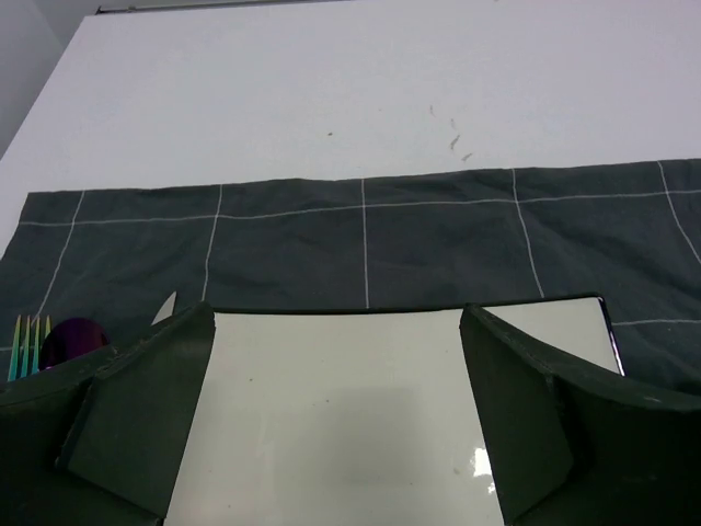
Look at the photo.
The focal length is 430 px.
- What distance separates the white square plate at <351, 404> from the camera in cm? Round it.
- 21 centimeters
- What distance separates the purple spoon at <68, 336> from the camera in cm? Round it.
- 22 centimeters
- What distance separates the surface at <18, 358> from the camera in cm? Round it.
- 23 centimeters
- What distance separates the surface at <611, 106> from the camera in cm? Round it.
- 33 centimeters
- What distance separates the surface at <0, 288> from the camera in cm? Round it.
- 26 centimeters
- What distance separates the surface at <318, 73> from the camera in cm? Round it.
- 37 centimeters
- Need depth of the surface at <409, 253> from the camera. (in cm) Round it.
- 26 centimeters
